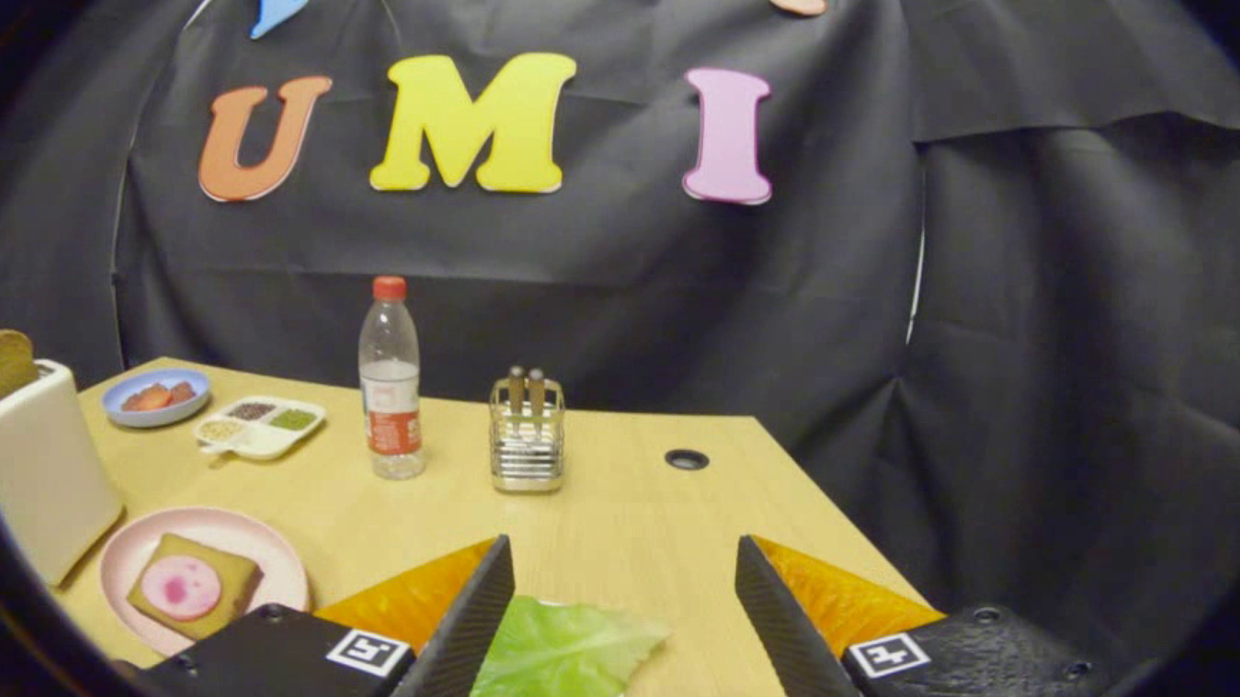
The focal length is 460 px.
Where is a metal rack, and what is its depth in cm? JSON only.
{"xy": [527, 434], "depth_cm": 44.3}
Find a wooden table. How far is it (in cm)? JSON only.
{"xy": [632, 532], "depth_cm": 39.3}
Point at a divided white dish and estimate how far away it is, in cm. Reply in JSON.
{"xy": [260, 426], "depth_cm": 42.2}
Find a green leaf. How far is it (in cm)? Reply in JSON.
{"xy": [553, 663], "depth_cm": 20.5}
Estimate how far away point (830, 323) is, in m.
0.845
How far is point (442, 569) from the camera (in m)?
0.111
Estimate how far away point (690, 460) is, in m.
0.558
